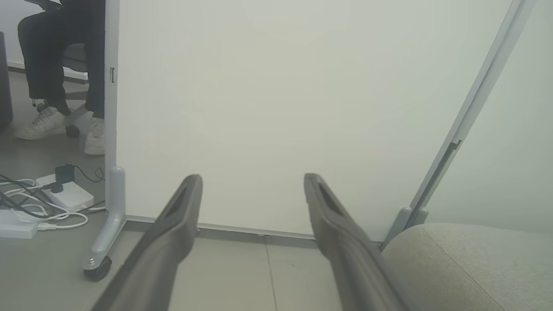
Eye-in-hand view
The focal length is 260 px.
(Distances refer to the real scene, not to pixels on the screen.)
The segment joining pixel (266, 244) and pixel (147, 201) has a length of 412 millimeters.
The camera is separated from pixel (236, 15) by 543 millimeters.
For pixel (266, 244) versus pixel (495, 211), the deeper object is pixel (495, 211).
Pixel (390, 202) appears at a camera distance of 894 millimeters.
